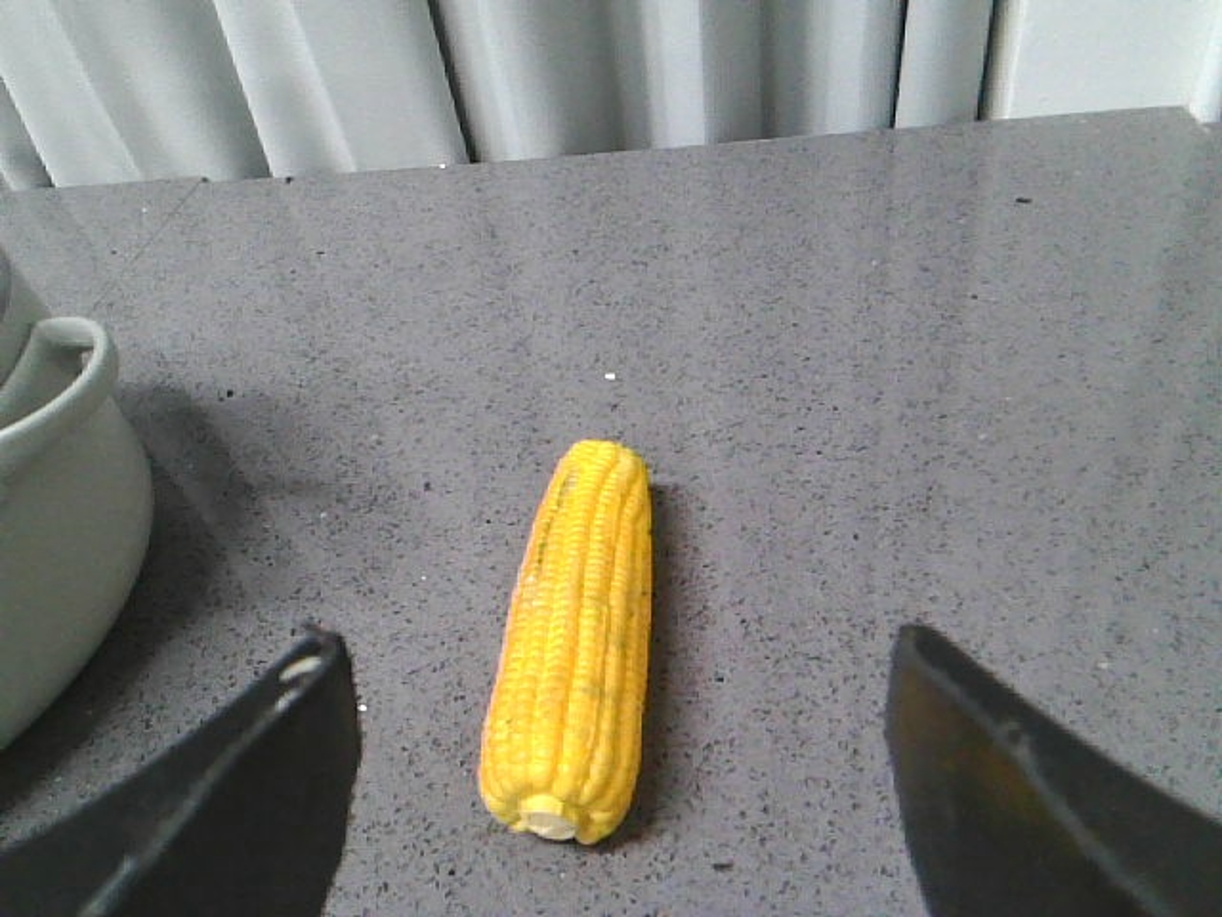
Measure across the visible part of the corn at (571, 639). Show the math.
True size ~ 4.9 cm
Edges: (505, 632), (649, 648)
Apparent size = sqrt((649 - 505)**2 + (648 - 632)**2) = 145 px
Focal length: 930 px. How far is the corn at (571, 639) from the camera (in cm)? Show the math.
Depth = focal length * true size / apparent size = 930 * 4.9 / 145 = 31.4 cm
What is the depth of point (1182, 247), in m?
0.496
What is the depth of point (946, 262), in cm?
51.3
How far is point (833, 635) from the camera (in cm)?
34.8
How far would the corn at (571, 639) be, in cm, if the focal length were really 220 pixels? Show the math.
Depth = focal length * true size / apparent size = 220 * 4.9 / 145 = 7.4 cm
